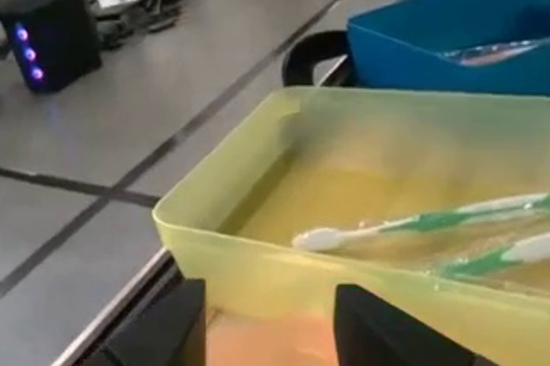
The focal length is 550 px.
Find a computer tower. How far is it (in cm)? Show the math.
Position in the image: (51, 31)
Edges: (15, 59), (96, 28)
Span in pixels = √((96 − 15)² + (59 − 28)²) = 87 px
Physical span ≈ 54.8 cm
Depth = focal length × physical span ÷ span in pixels = 550 × 54.8 ÷ 87 = 346.4 cm
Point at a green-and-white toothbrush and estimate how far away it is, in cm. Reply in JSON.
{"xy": [520, 206], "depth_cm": 34.7}
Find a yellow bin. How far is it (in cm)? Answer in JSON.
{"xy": [343, 157], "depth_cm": 43.6}
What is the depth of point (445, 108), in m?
0.375
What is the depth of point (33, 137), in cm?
286.3
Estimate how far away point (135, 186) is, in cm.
224.6
